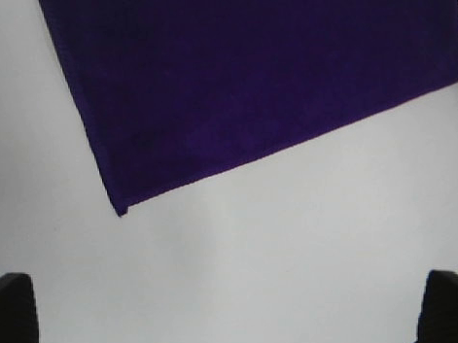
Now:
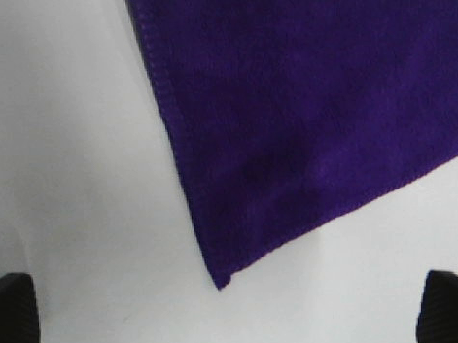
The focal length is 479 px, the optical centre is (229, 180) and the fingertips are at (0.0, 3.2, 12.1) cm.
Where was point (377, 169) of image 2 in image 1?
[233, 146]
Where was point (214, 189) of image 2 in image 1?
[112, 151]
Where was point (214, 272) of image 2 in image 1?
[116, 205]
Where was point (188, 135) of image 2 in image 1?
[93, 117]
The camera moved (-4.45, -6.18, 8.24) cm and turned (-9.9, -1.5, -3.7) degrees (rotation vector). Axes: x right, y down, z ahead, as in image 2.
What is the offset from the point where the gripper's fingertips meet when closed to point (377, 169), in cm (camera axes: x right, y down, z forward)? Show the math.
Same point in image 1: (233, 146)
Lens distortion: small
Without the rotation = (233, 146) rotated by (9.9, 1.5, 3.7) degrees = (251, 62)
Shift in x = 251 - 377 = -126 px
Pixels from centre = 251 - 229 = 22 px
Depth = (focal length × move right - pixels from centre × move ahead) / shift = (479 × (-4.45) - 22 × 8.24) / (-126) = (-2131.55 - 181.28) / (-126) = -2312.83 / (-126) = 18.4 cm
Right of the camera = (x - centre x) × depth / focal length = (377 - 229) × 18.4 / 479 = 5.7 cm
Down from the camera = (y - centre y) × depth / focal length = (169 - 180) × 18.4 / 479 = -0.4 cm
From the fingertips = (right, down, depth) - fingertips = (5.7, -0.4, 18.4) - (0.0, 3.2, 12.1) = (5.7, -3.6, 6.3) cm
If I closed now, would that point be between the fingertips? no
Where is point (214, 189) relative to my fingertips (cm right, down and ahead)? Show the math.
Same point in image 1: (112, 151)
Lens distortion: small
Without the rotation = (112, 151) rotated by (9.9, 1.5, 3.7) degrees = (127, 59)
Shift in y = 59 - 189 = -130 px
Pixels from centre = 59 - 180 = -121 px
Depth = (focal length × move down - pixels from centre × move ahead) / shift = (479 × (-6.18) - (-121) × 8.24) / (-130) = (-2960.22 - (-997.04)) / (-130) = -1963.18 / (-130) = 15.1 cm
Right of the camera = (x - centre x) × depth / focal length = (214 - 229) × 15.1 / 479 = -0.5 cm
Down from the camera = (y - centre y) × depth / focal length = (189 - 180) × 15.1 / 479 = 0.3 cm
From the fingertips = (right, down, depth) - fingertips = (-0.5, 0.3, 15.1) - (0.0, 3.2, 12.1) = (-0.5, -2.9, 3.0) cm
If I closed now, would that point be between the fingertips? no
